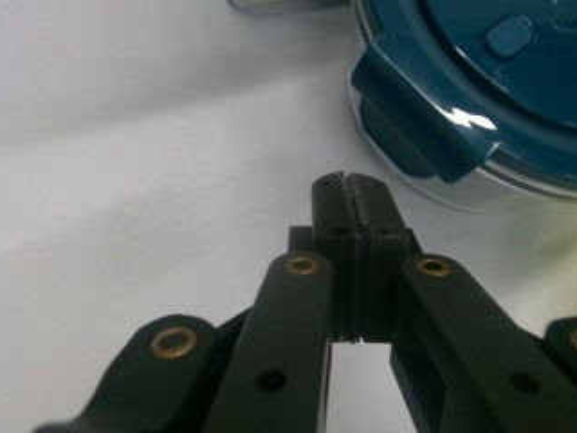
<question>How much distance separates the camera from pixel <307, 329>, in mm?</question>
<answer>62 mm</answer>
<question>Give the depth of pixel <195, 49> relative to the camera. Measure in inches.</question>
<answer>7.3 in</answer>
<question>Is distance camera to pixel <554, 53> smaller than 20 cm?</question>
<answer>yep</answer>
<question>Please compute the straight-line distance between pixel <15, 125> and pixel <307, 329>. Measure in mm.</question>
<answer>154 mm</answer>
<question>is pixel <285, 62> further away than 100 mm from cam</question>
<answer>yep</answer>
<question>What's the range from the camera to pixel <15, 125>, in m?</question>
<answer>0.158 m</answer>
